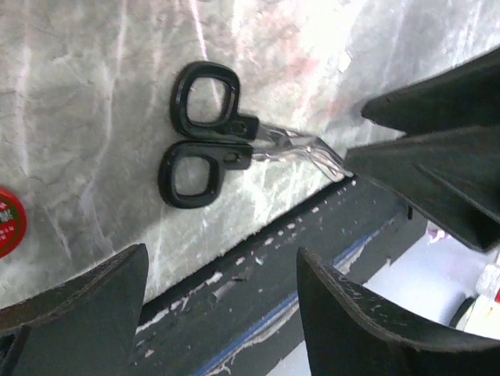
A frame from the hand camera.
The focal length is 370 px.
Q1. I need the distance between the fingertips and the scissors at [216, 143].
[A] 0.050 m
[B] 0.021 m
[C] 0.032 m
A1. A

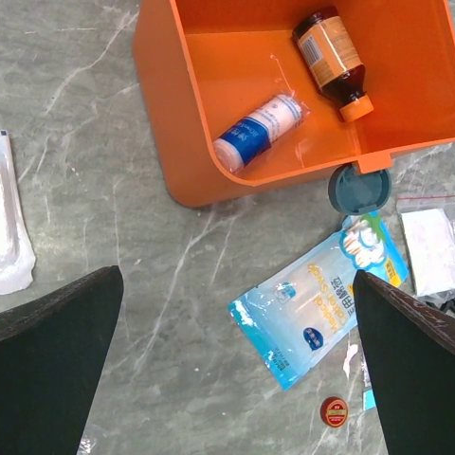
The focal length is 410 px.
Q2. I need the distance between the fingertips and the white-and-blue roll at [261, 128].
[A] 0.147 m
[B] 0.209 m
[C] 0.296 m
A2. B

